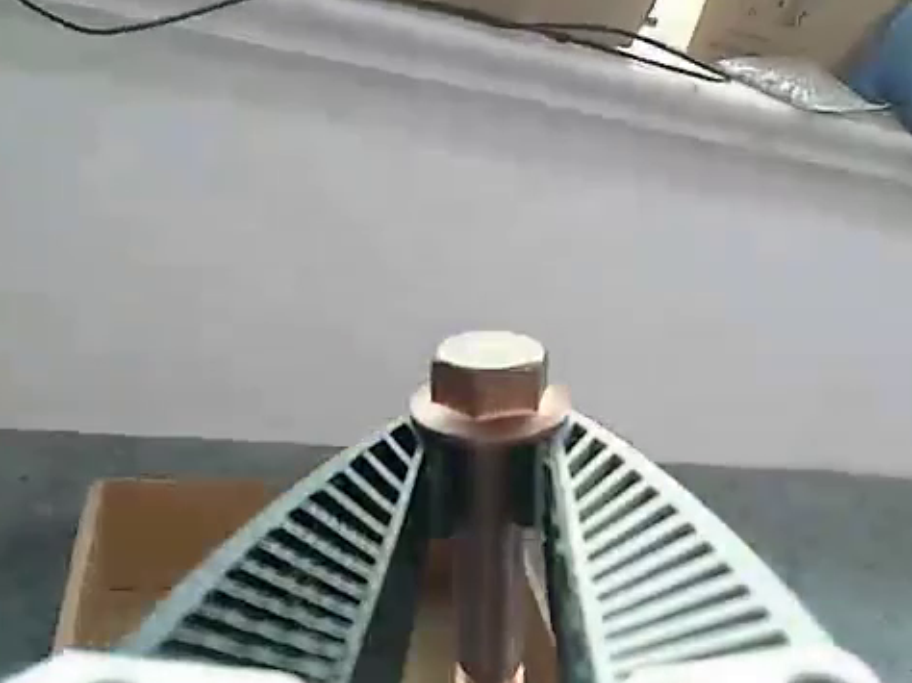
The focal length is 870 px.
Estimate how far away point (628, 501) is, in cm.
9.8
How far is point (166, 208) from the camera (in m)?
0.425
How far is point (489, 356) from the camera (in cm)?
11.6
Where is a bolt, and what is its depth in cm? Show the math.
Location: (491, 374)
Edges: (431, 375), (545, 375)
Apparent size = 545 - 431 = 114 px
Real size ≈ 1.5 cm
Distance = focal length × real size / apparent size = 870 × 1.5 / 114 = 11.4 cm
